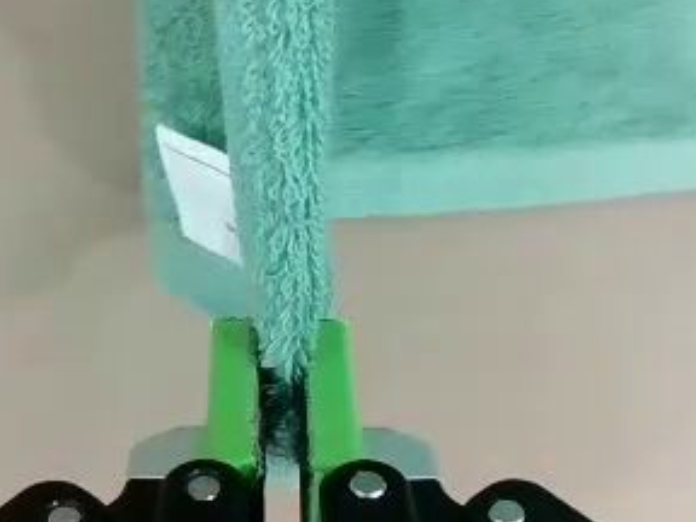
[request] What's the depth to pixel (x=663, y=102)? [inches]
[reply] About 10.0 inches from the camera.
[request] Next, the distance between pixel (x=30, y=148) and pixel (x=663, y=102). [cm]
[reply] Close to 18.5 centimetres.
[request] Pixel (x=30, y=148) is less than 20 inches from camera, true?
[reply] Yes.
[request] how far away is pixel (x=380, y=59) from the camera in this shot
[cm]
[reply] About 22.6 centimetres from the camera.
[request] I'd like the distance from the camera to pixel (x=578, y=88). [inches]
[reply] I'd say 9.6 inches.
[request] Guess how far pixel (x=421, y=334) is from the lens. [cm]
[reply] Somewhere near 27.8 centimetres.
